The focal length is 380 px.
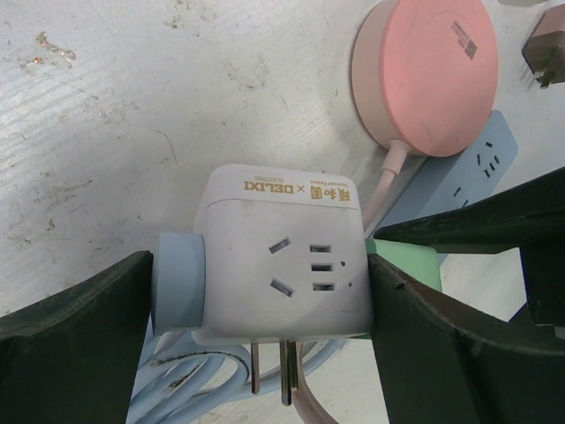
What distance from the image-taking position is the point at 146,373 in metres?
0.19

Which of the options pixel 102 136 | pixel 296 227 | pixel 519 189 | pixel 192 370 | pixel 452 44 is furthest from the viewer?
pixel 452 44

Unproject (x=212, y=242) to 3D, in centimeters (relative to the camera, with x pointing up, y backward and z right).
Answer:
(-1.0, -12.0, -2.2)

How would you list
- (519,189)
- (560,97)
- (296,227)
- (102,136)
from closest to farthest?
(296,227)
(519,189)
(102,136)
(560,97)

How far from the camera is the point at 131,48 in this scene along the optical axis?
173mm

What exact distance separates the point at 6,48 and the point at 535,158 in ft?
1.25

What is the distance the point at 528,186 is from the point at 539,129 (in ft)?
0.76

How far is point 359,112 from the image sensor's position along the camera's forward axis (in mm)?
236

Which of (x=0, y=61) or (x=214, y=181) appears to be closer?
(x=214, y=181)

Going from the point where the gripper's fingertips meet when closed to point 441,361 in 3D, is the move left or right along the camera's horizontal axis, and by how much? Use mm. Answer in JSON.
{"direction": "right", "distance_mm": 42}

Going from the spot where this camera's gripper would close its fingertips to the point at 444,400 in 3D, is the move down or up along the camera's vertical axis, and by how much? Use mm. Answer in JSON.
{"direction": "down", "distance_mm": 20}

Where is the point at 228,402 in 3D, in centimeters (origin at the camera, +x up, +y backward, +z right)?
(-11.5, -22.8, -3.3)

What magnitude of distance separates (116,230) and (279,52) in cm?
12.6

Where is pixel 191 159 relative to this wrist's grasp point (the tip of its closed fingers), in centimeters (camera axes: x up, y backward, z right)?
(4.6, -4.6, -3.8)

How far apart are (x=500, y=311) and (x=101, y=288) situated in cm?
35.8

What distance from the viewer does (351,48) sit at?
0.753 ft

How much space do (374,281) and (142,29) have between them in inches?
5.92

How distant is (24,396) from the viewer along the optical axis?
0.230 ft

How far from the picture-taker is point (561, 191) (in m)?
0.14

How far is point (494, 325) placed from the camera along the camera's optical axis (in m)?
0.08

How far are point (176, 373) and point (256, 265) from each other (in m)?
0.11

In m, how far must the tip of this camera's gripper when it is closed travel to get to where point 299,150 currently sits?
0.09

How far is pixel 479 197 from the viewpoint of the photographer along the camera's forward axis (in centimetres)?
26.8

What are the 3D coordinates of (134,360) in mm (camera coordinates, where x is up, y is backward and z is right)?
(-49, -125, -49)

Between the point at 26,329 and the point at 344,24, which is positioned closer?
the point at 26,329

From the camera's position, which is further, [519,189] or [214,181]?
[519,189]

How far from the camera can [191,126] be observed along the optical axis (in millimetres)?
192
